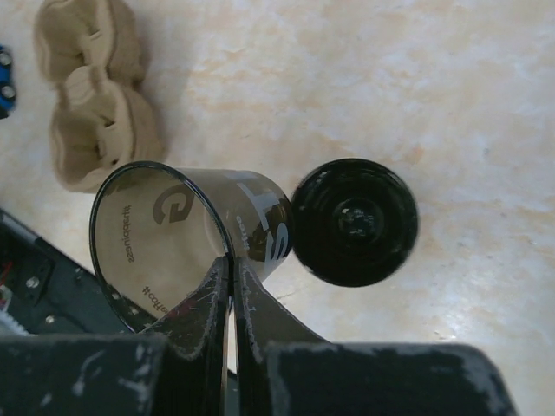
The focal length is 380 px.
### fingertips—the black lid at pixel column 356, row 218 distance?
18.7cm

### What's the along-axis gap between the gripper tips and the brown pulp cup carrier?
24.9cm

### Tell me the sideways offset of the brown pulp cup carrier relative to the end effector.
left: 15.0cm

